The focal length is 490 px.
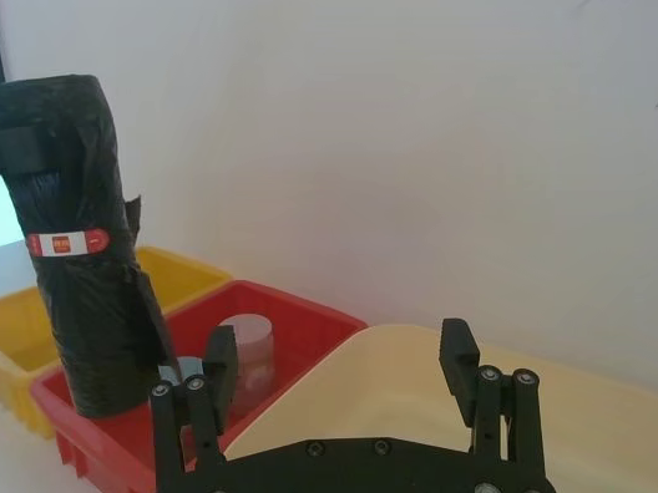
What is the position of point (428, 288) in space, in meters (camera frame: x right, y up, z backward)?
(0.102, -0.043, -0.513)

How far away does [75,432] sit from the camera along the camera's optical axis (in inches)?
13.45

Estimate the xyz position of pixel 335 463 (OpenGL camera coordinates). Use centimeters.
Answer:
(0.1, -4.8, -10.9)

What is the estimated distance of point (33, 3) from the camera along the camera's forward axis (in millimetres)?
793

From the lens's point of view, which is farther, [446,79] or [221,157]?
[221,157]

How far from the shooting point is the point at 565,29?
0.374 m

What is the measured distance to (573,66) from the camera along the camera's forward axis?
0.379 meters

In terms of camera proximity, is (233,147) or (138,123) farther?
(138,123)

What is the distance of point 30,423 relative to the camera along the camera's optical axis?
0.432m

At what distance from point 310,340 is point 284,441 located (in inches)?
5.77

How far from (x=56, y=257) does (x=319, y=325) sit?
31.4 centimetres

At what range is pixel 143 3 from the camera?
63.8cm

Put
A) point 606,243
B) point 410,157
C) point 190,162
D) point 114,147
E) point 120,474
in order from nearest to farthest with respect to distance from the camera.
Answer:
point 114,147 → point 120,474 → point 606,243 → point 410,157 → point 190,162

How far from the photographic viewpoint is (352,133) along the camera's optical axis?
1.674ft

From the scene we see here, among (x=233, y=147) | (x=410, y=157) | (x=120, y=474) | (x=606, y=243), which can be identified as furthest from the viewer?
(x=233, y=147)

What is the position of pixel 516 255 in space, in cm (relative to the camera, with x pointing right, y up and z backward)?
(17.0, -0.8, -45.0)

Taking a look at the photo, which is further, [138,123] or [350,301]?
[138,123]

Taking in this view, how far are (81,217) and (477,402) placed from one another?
0.176m

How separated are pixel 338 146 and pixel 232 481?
449 mm

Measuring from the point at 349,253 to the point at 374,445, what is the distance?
44.6cm

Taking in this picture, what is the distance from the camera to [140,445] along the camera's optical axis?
16.54 inches

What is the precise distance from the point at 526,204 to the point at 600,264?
76 mm

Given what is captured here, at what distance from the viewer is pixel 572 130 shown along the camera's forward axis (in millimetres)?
393
